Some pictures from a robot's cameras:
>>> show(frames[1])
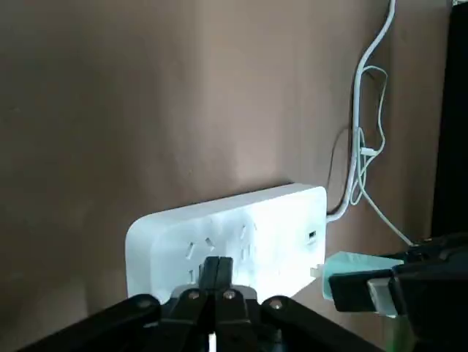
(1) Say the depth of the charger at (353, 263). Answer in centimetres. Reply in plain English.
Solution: The charger at (353, 263) sits 20.5 centimeters from the camera.
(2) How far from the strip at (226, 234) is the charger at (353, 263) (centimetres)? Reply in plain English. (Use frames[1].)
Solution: The distance separating the charger at (353, 263) and the strip at (226, 234) is roughly 10.2 centimeters.
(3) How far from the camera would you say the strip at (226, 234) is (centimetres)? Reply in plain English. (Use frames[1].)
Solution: The scene depth at the strip at (226, 234) is 16.8 centimeters.
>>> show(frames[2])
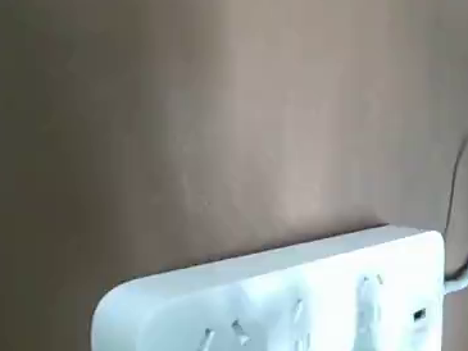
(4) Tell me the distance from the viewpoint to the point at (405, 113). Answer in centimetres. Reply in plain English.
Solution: The point at (405, 113) sits 27.7 centimeters from the camera.
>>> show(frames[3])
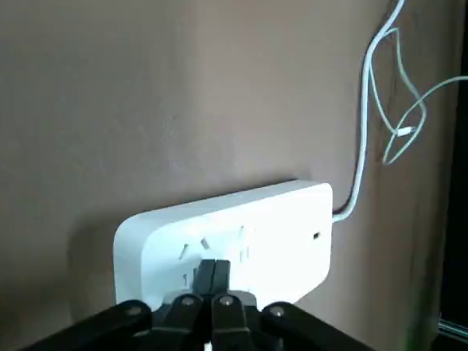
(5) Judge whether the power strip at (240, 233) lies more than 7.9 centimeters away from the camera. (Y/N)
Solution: Y.
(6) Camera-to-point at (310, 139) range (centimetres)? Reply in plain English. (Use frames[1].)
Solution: The point at (310, 139) appears at a camera distance of 29.3 centimeters.
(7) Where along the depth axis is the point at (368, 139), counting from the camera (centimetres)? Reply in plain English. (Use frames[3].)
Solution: The point at (368, 139) has a depth from the camera of 40.4 centimeters.
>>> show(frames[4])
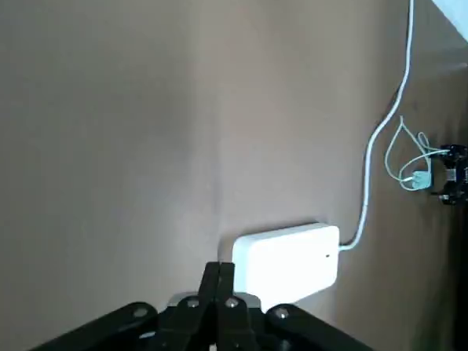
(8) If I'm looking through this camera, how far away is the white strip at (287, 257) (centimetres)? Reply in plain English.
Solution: The distance between the lens and the white strip at (287, 257) is 36.5 centimeters.
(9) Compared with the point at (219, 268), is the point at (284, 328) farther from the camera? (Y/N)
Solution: N.
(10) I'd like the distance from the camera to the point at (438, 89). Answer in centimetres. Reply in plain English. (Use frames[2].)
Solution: The photo places the point at (438, 89) at a depth of 30.4 centimeters.
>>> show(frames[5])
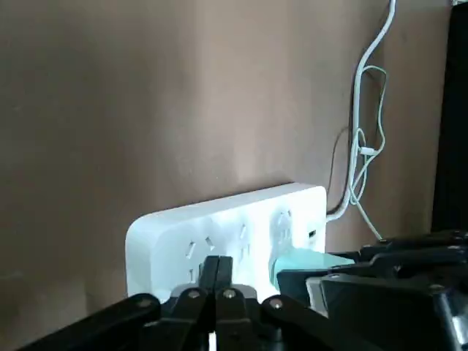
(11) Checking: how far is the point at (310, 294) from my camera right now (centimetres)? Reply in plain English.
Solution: The distance from the camera to the point at (310, 294) is 17.1 centimeters.
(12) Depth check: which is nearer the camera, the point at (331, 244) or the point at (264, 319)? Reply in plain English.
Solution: In this photo, of the point at (331, 244) and the point at (264, 319), the one closer to the camera is the point at (264, 319).
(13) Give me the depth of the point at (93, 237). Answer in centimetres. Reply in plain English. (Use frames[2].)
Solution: As far as I can tell, the point at (93, 237) is 15.2 centimeters from the camera.
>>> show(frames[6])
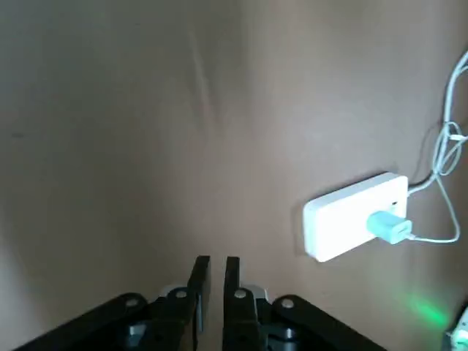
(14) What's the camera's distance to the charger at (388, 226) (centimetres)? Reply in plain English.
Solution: The photo places the charger at (388, 226) at a depth of 39.3 centimeters.
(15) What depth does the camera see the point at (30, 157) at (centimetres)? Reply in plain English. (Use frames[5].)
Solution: The point at (30, 157) appears at a camera distance of 11.6 centimeters.
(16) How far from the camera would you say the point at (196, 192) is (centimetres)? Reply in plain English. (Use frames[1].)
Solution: From where the picture was taken, the point at (196, 192) is about 18.5 centimeters away.
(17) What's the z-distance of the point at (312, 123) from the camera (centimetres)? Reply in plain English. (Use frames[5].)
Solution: The point at (312, 123) sits 29.5 centimeters from the camera.
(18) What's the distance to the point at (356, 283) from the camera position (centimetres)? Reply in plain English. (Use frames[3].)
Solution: From where the picture was taken, the point at (356, 283) is about 41.3 centimeters away.
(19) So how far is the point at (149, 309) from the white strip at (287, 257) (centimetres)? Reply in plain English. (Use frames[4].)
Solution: The vector from the point at (149, 309) to the white strip at (287, 257) has a length of 27.8 centimeters.
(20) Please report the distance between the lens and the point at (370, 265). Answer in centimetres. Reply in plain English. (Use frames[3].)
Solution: The estimated depth of the point at (370, 265) from the camera is 45.1 centimeters.
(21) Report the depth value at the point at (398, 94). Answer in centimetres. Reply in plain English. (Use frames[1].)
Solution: The z-distance from the camera to the point at (398, 94) is 54.0 centimeters.
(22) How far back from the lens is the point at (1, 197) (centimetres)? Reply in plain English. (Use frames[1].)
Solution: The distance from the camera to the point at (1, 197) is 11.0 centimeters.
